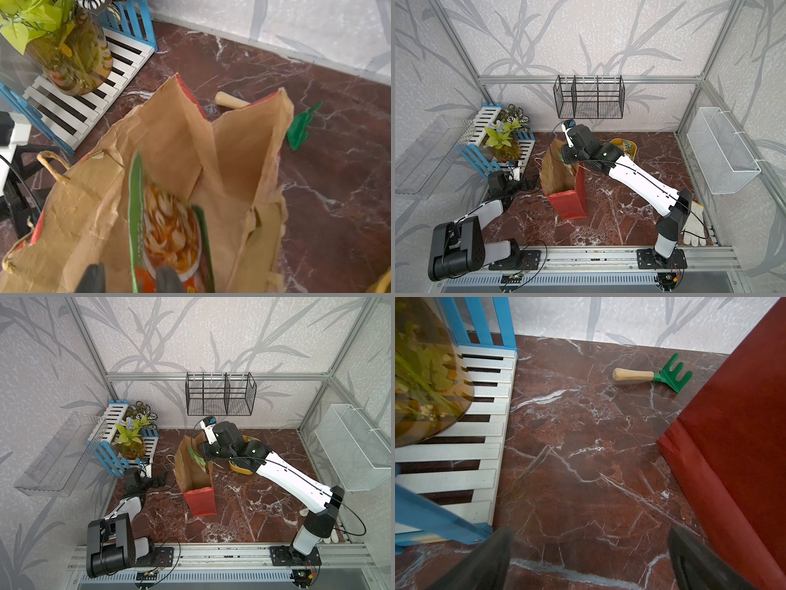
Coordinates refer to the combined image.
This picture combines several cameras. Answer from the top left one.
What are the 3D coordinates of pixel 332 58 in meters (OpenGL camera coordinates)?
(0.242, 0.156, -0.561)

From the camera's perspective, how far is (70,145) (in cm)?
47.7

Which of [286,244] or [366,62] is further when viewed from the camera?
[366,62]

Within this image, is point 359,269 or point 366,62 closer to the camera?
point 359,269

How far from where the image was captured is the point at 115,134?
0.750ft

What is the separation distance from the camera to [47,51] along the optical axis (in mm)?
439

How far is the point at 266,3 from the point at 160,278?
1.778 feet

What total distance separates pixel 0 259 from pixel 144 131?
0.385 m

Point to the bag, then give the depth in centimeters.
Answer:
(83, 213), 22.9 centimeters

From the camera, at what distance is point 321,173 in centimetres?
45.9

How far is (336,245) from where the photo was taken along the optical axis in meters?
0.418

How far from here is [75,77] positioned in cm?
51.0

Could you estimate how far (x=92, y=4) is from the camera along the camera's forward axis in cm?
30.5

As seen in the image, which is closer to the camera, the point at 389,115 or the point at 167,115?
the point at 167,115

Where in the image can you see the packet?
(171,233)

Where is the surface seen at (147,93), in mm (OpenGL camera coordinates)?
(-102, 104, -540)

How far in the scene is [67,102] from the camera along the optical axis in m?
0.521

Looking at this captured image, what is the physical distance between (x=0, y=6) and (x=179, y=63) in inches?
13.77

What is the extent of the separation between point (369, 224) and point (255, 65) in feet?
0.957
